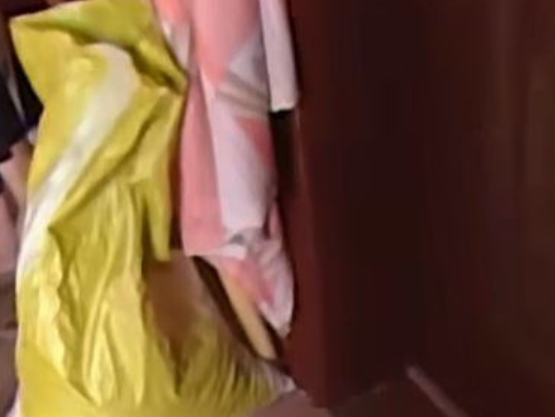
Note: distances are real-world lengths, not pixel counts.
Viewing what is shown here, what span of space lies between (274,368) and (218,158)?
1.729ft

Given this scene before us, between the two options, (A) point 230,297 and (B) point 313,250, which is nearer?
(B) point 313,250

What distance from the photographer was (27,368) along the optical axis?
1435 mm

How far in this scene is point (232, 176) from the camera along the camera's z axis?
1.325 meters

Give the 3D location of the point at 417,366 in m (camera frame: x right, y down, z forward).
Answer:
(0.221, 0.249, 1.674)

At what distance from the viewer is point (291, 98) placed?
1292 mm

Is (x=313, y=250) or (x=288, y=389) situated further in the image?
(x=288, y=389)

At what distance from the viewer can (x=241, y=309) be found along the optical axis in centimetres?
168.2

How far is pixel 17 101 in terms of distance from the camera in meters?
1.914

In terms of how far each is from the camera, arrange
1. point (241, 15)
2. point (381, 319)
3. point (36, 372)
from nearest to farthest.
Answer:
point (241, 15)
point (36, 372)
point (381, 319)

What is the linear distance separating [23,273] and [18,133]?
428 millimetres

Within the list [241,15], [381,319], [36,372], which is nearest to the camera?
[241,15]

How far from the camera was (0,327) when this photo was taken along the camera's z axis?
1806 millimetres

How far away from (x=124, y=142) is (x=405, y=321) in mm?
564

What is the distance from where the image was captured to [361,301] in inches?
64.09

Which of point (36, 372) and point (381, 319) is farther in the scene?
point (381, 319)

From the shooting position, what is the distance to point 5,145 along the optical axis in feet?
5.893

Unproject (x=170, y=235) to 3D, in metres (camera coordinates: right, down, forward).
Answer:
(-0.150, 0.038, 1.487)

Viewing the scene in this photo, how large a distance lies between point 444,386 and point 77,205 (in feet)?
2.282

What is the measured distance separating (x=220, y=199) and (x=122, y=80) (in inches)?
7.73

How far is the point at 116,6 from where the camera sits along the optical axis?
4.582 feet

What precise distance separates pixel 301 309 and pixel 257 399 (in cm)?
16.7

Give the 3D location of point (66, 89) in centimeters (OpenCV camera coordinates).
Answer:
(-28.3, -16.0, 142.4)
